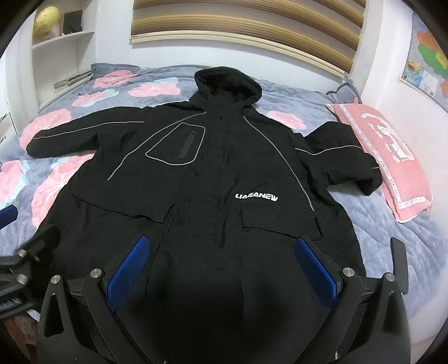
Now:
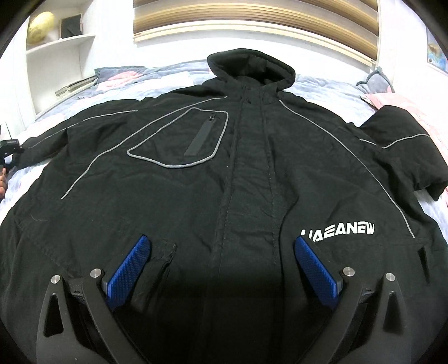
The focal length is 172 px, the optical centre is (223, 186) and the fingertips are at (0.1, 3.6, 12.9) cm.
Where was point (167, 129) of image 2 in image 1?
[167, 138]
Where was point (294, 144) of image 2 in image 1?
[243, 152]
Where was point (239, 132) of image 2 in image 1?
[210, 142]
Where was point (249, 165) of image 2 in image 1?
[212, 165]
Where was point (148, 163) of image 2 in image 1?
[159, 162]
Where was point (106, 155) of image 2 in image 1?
[132, 155]
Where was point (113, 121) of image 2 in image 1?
[128, 130]
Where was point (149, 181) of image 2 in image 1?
[160, 172]
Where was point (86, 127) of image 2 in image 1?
[111, 134]
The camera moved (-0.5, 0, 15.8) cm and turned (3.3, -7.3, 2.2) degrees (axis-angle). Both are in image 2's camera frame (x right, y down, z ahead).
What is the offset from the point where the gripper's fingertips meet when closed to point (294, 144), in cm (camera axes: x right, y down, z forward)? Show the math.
Same point in image 1: (243, 152)
Lens distortion: too large to triangulate
Estimated depth ≈ 20.0 cm
Right of the camera ≈ 9.0 cm
Down from the camera ≈ -5.2 cm
Offset = (right, down, depth) - fingertips = (9.0, -5.2, 20.0) - (0.1, 3.6, 12.9) = (8.9, -8.8, 7.1) cm
Between the fingers? no
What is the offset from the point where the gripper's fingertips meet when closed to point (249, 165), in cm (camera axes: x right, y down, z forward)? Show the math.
Same point in image 1: (212, 165)
Lens distortion: small
With the camera's turn undone = (212, 165) rotated by (-3.3, 7.3, -2.2) degrees = (233, 175)
Shift in x = 233 - 249 = -16 px
Pixels from centre = 233 - 223 = 10 px
Depth = (focal length × move right - pixels from centre × move ahead) / shift = (172 × (-0.5) - 10 × 15.8) / (-16) = (-86 - 158) / (-16) = -244 / (-16) = 15.2 cm
Right of the camera = (x - centre x) × depth / focal length = (249 - 223) × 15.2 / 172 = 2.3 cm
Down from the camera = (y - centre y) × depth / focal length = (165 - 186) × 15.2 / 172 = -1.9 cm
Offset = (right, down, depth) - fingertips = (2.3, -1.9, 15.2) - (0.1, 3.6, 12.9) = (2.2, -5.5, 2.3) cm
Between the fingers? no
